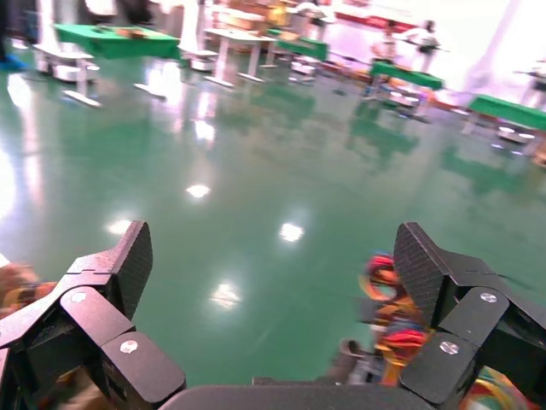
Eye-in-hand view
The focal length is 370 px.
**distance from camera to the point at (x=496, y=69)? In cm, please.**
533.6 cm.

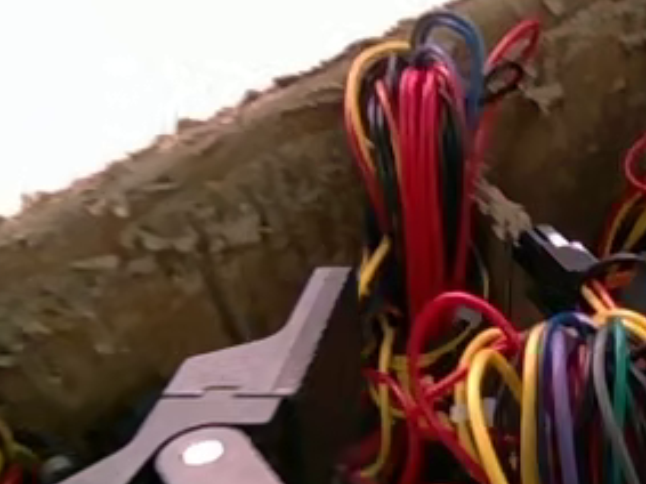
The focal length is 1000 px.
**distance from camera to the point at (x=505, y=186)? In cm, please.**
26.5 cm.

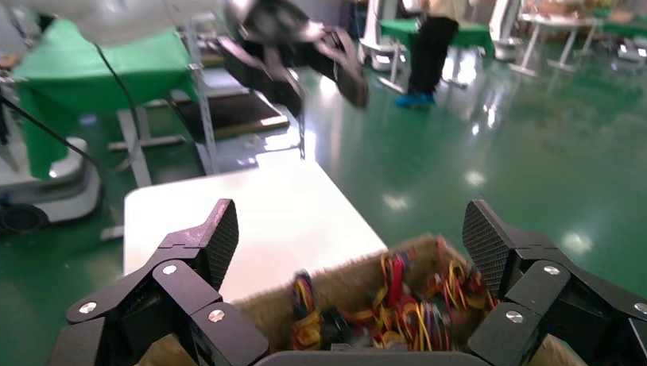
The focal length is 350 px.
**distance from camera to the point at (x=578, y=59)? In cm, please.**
455.3 cm.

